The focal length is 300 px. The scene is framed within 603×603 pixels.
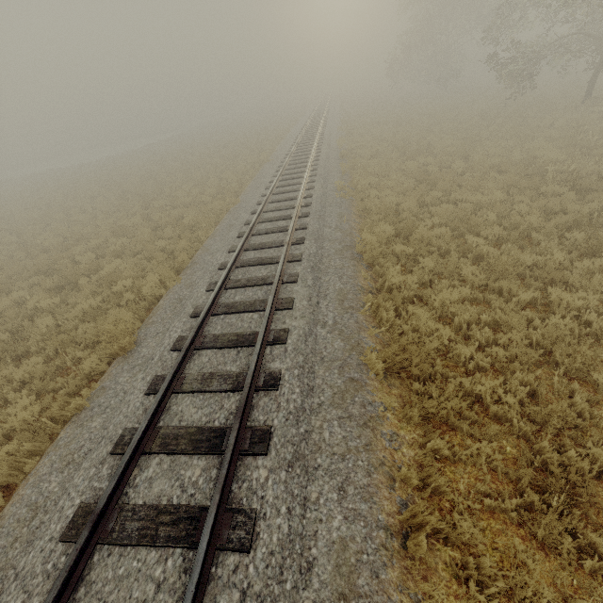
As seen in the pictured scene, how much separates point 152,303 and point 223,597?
7.73 m

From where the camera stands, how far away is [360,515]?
3598 mm

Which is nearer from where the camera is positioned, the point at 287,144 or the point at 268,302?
the point at 268,302

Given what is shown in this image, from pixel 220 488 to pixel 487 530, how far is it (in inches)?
131

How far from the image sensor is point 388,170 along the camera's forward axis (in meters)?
14.9

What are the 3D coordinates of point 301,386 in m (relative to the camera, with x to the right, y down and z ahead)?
(-0.01, 1.45, 5.12)

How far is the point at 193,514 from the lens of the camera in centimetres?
372

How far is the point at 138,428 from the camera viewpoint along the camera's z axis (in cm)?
467

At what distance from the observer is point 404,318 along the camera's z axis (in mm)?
6461

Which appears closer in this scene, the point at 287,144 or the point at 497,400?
the point at 497,400

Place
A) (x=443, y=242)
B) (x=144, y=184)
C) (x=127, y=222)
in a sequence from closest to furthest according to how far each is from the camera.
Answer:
(x=443, y=242) < (x=127, y=222) < (x=144, y=184)

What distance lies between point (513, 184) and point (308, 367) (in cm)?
1074

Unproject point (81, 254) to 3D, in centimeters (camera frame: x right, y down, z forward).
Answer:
(-960, -204, 1316)

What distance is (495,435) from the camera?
438 cm

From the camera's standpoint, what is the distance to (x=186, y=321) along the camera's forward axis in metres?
7.13

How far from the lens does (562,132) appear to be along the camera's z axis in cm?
1523

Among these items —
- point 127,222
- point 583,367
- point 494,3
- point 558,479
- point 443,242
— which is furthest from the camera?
point 494,3

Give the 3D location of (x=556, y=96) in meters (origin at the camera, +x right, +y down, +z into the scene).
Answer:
(18.24, -14.67, 21.58)

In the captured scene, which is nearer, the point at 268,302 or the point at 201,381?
the point at 201,381

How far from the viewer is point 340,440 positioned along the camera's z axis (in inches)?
172

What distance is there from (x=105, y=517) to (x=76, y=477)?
3.73ft

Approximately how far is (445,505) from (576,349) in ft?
11.5
